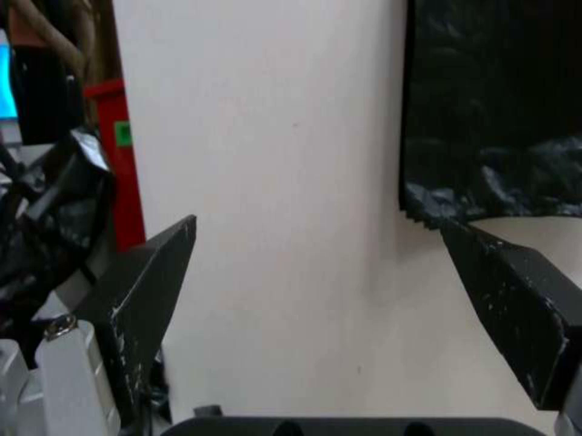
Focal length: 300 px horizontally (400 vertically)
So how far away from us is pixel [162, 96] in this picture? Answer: ~47.1 centimetres
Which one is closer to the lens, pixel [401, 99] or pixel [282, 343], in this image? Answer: Pixel [401, 99]
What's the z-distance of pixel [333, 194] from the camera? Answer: ~47.0 centimetres
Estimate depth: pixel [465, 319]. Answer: ~48.5 centimetres
